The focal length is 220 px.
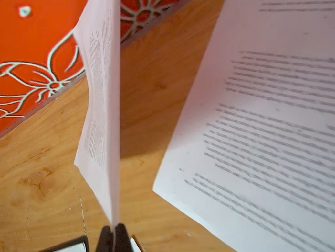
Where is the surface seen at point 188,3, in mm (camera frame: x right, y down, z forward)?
(25, -151, 293)

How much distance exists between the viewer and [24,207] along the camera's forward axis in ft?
1.262

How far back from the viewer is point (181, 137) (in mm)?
261

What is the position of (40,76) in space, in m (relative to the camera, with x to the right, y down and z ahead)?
(-0.253, -0.092, 0.387)

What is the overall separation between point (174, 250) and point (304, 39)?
0.732ft

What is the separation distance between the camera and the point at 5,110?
45.4 cm

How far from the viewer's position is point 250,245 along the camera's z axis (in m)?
0.211

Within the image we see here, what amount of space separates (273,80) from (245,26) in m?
0.064

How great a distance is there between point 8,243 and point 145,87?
40.4 cm

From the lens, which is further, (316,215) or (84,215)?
(84,215)

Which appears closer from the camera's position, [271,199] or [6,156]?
[271,199]

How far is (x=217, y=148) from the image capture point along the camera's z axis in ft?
0.787

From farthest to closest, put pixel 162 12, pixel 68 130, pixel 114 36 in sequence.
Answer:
pixel 68 130, pixel 162 12, pixel 114 36

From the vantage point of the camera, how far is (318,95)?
0.212 metres

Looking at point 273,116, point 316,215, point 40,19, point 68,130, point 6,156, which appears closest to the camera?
point 316,215

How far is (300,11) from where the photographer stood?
0.231 m

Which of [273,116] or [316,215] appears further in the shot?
[273,116]

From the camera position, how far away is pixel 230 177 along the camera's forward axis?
0.752 feet

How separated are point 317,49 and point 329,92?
1.46 inches

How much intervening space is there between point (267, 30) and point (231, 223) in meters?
0.176

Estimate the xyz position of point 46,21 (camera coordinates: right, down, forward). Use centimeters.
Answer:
(-18.1, -14.7, 28.9)

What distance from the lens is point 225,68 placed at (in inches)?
9.93
